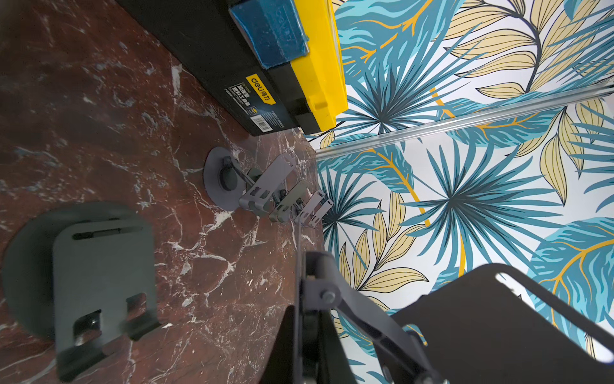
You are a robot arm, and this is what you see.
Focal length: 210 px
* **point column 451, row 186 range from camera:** 75.2 centimetres.
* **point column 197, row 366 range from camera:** 22.4 centimetres.
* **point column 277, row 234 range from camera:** 44.5 centimetres.
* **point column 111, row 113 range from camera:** 18.1 centimetres.
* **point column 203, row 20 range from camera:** 20.9 centimetres.
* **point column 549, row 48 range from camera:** 52.9 centimetres.
